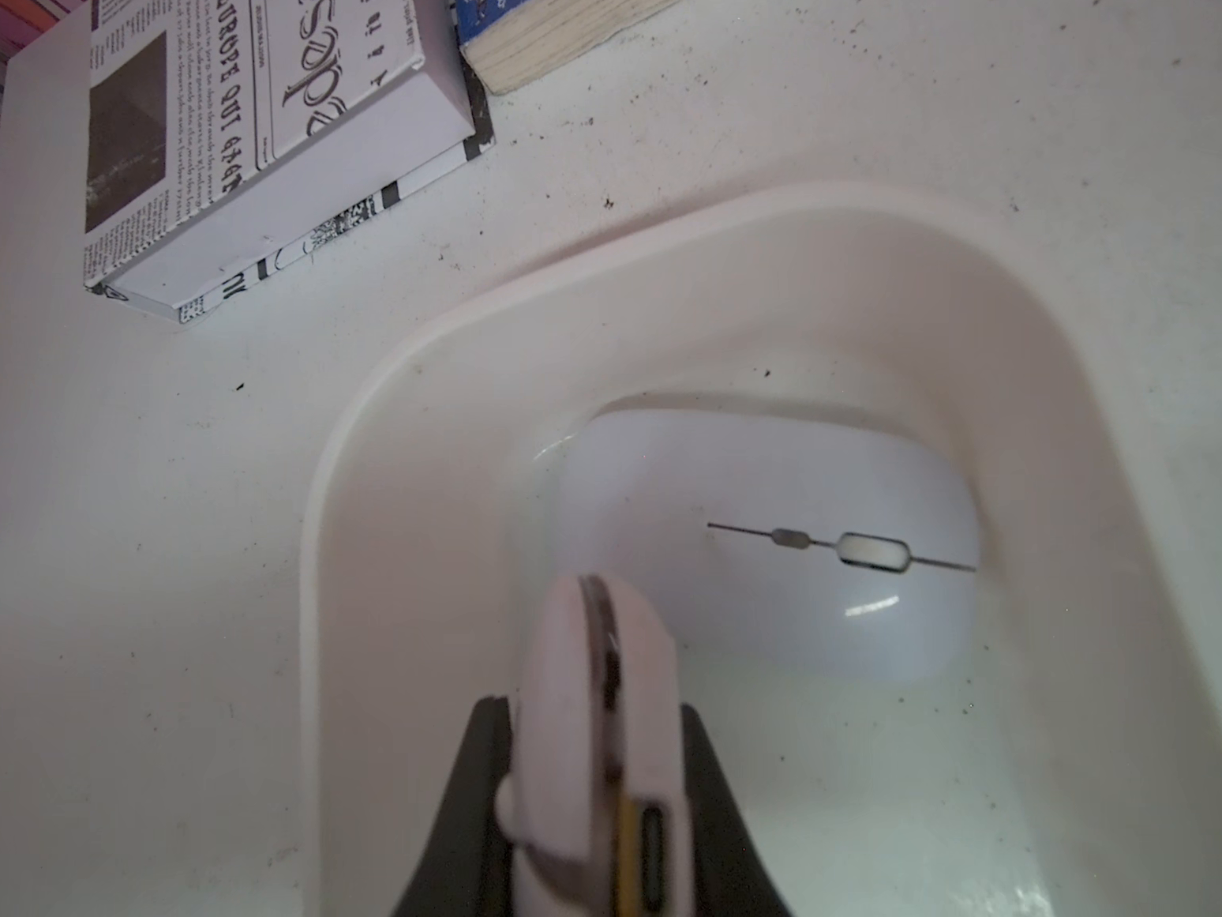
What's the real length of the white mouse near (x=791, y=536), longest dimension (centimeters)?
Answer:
approximately 10.7 centimeters
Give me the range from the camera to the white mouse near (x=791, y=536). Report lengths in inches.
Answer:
approximately 4.9 inches
